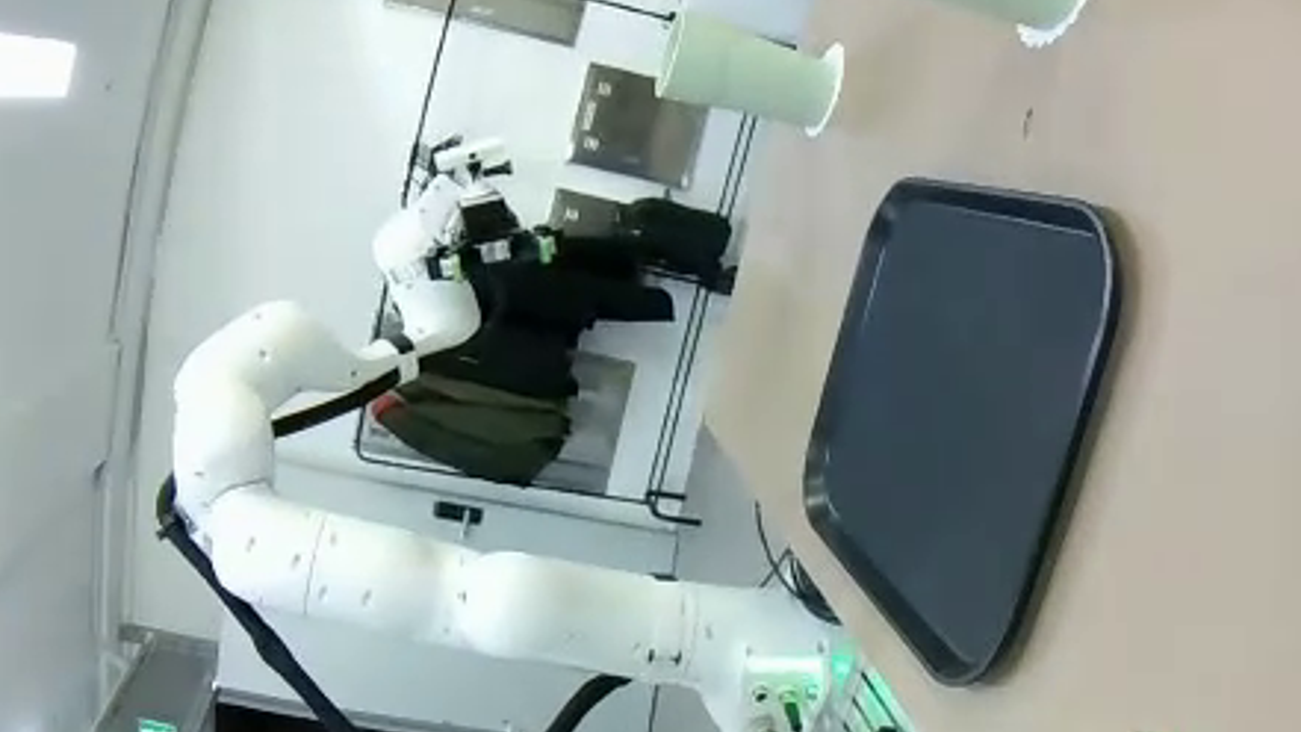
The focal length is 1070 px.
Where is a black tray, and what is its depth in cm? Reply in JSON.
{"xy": [983, 302], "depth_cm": 61.8}
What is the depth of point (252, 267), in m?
3.927
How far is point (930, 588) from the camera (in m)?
0.617
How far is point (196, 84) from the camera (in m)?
3.654
